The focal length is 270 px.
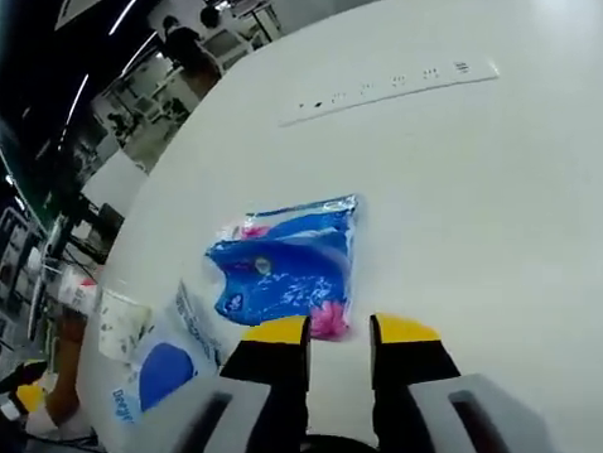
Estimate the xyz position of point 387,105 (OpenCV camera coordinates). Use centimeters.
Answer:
(10.1, -14.3, 28.2)

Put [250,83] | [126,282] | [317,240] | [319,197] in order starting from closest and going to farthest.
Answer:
[317,240] → [319,197] → [126,282] → [250,83]

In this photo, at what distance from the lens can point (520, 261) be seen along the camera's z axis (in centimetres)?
13.1

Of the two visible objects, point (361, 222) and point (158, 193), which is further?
point (158, 193)

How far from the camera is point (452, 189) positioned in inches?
7.34

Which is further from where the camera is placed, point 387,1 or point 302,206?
point 387,1

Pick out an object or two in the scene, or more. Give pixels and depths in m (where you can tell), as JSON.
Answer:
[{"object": "cable", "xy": [339, 447]}, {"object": "tissue pack", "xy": [285, 270], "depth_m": 0.208}, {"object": "thin strip", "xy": [398, 90], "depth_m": 0.287}]

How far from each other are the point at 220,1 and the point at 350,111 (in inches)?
138.76

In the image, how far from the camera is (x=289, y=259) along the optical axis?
205 mm

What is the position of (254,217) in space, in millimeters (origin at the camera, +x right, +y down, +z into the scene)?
(-52, -9, 293)

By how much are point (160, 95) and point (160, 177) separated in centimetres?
398.9

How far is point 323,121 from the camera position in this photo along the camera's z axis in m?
0.33

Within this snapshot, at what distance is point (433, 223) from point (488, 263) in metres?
0.05

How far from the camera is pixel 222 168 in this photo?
1.338ft

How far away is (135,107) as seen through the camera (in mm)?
3859

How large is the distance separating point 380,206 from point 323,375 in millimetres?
143

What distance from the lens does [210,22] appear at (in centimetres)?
189.9

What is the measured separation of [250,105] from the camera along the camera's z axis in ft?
1.67
